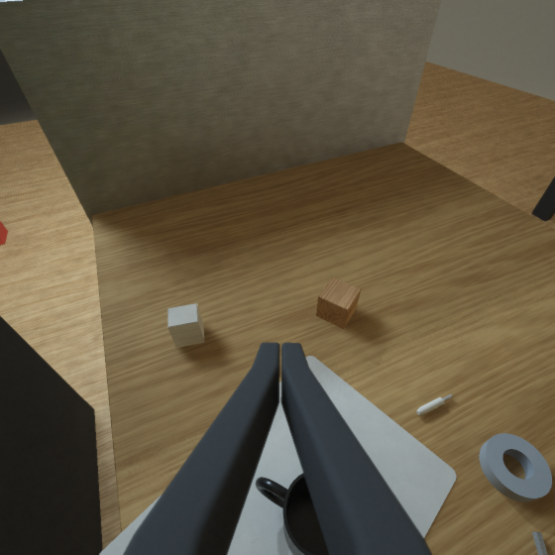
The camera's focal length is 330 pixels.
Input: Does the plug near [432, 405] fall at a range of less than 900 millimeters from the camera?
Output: Yes.
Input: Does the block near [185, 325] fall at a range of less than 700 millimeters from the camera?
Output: Yes.
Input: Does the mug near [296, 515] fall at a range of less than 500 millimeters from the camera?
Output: Yes.
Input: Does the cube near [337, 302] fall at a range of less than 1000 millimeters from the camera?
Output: Yes.
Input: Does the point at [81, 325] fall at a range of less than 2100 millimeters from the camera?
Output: Yes.
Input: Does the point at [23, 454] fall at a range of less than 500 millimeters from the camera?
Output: No.
